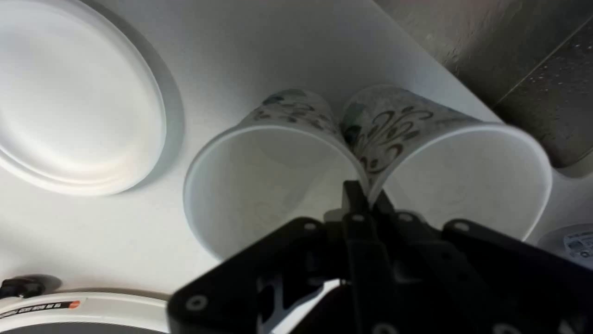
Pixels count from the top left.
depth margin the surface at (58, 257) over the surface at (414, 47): 9.5cm
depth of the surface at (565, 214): 30.1cm
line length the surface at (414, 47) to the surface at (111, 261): 32.7cm
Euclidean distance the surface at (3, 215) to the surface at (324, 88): 30.2cm
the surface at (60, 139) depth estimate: 26.4cm
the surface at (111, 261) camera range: 32.9cm
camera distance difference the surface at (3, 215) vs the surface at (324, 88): 5.5cm
